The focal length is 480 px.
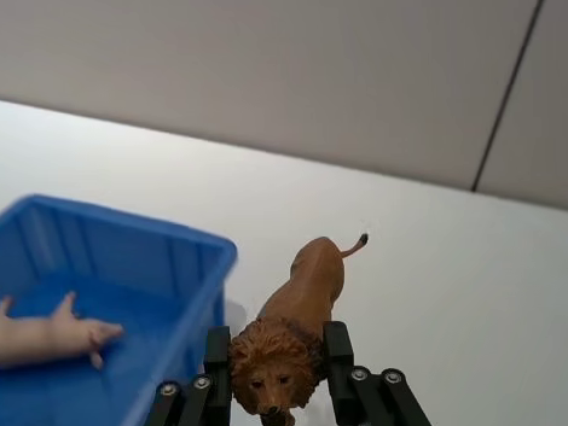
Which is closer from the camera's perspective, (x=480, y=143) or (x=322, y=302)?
(x=322, y=302)

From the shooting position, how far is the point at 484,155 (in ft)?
1.68

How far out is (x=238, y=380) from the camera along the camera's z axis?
154mm

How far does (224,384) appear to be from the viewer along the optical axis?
0.485 ft

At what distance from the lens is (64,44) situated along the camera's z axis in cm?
57.1

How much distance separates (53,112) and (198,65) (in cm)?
22.8

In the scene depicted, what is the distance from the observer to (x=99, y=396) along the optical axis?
306mm

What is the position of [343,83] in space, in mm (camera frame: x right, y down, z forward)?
(63, -137, 508)

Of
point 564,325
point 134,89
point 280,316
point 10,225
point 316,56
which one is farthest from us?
point 134,89

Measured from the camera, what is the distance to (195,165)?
0.54 meters

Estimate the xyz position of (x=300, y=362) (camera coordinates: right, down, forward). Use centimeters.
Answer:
(0.5, 5.0, 15.8)

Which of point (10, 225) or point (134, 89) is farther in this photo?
point (134, 89)

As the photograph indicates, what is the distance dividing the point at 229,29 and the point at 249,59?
0.124ft

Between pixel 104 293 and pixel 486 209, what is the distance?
1.259ft

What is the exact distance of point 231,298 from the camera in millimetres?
385

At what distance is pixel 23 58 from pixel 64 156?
0.550 feet

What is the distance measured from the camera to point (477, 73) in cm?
46.4

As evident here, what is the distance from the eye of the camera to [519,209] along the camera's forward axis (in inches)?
19.97

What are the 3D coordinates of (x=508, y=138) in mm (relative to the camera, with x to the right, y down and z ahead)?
(227, -76, 492)

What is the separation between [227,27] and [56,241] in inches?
11.26

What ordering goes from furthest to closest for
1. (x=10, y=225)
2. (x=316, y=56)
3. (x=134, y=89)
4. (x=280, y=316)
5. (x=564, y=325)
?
(x=134, y=89) > (x=316, y=56) > (x=564, y=325) > (x=10, y=225) > (x=280, y=316)

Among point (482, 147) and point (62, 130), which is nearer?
point (482, 147)

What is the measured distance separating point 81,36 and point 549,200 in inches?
22.16
